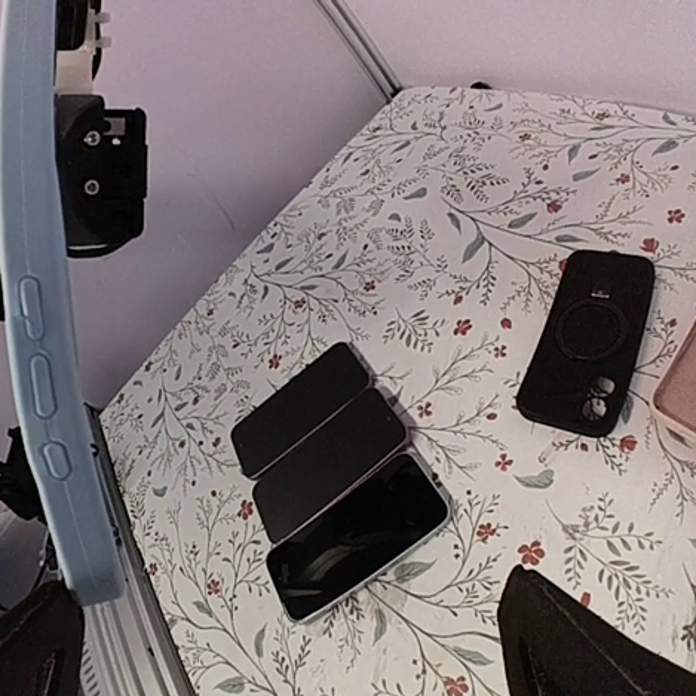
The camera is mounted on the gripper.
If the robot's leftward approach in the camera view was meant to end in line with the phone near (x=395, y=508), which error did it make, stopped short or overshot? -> Overshot.
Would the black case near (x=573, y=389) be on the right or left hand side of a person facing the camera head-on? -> Left.
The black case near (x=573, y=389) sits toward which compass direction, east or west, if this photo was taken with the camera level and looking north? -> East.
